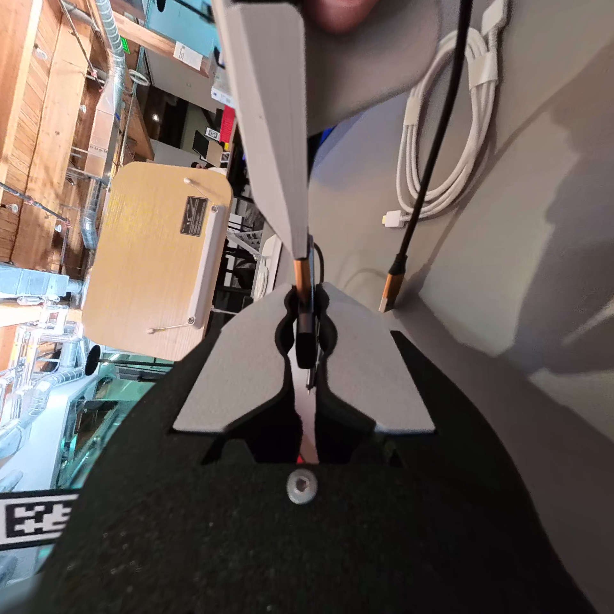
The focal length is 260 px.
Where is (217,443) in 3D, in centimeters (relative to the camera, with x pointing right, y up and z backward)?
(-2.1, -3.2, -6.1)

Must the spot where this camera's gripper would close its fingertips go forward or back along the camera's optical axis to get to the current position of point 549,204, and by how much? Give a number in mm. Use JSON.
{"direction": "back", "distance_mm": 31}

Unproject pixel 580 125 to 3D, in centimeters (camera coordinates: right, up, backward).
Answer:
(11.3, 7.5, -10.6)

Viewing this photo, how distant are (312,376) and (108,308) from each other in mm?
418

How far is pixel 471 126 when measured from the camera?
0.509 feet

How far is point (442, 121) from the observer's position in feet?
0.437

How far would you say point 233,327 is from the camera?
3.77 inches

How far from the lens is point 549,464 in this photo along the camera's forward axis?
0.096 metres

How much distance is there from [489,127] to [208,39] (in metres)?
6.952

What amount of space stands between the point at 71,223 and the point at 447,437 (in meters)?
6.585

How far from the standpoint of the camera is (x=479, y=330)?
0.129 metres

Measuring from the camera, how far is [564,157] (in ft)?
0.359

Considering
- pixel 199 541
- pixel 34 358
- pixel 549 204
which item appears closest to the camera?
pixel 199 541

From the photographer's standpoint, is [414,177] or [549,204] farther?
[414,177]

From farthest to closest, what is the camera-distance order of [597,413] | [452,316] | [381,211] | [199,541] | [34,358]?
[34,358], [381,211], [452,316], [597,413], [199,541]

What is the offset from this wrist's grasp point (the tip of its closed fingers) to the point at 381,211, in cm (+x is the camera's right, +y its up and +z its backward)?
(6.6, 7.2, -7.9)

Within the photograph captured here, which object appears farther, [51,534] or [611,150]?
[51,534]

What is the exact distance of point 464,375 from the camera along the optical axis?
0.432ft

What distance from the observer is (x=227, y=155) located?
4009 mm

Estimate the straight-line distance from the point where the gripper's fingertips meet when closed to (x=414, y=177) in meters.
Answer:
0.126

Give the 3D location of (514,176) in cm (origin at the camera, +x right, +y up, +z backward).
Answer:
(10.2, 6.4, -12.7)

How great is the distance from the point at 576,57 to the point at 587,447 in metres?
0.160

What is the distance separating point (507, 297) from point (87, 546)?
0.518 ft

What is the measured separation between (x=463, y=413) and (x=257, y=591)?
0.057m

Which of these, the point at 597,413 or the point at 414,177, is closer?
the point at 597,413

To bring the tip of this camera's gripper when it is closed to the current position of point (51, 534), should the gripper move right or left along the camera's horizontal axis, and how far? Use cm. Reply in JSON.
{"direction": "left", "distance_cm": 72.4}

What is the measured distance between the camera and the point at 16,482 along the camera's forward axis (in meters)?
3.905
